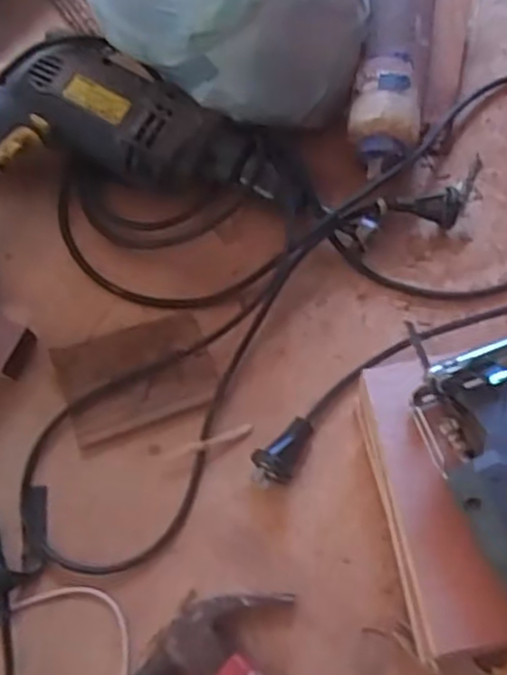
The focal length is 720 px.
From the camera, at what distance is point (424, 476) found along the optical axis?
0.496 meters

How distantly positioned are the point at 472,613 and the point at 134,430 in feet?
0.935

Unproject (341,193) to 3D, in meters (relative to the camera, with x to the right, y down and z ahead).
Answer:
(0.076, -0.123, 0.621)

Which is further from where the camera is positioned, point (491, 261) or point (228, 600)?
point (491, 261)

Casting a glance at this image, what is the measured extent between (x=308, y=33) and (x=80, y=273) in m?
0.268

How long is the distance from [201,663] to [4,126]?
1.440 ft

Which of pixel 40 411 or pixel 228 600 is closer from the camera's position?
pixel 228 600

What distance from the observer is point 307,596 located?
0.528 metres

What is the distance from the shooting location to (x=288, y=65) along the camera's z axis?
57.5 cm

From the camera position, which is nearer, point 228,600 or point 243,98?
point 228,600

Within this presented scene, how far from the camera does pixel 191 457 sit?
561 mm

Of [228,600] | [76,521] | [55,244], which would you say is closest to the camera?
[228,600]

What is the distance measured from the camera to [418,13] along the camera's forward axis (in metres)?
0.609

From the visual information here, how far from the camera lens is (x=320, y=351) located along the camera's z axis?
1.931ft

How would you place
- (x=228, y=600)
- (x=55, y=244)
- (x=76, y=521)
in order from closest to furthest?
(x=228, y=600)
(x=76, y=521)
(x=55, y=244)

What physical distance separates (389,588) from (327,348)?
0.633 ft

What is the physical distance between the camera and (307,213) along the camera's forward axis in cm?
60.3

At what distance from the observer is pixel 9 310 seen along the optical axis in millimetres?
616

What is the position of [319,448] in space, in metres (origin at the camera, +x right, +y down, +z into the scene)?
(0.052, 0.087, 0.561)

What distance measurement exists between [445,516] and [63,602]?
288 mm

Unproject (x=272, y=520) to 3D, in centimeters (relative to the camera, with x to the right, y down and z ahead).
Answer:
(1.4, 14.1, 54.8)

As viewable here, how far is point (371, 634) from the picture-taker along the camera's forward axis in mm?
514

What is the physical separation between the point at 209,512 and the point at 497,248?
0.323m
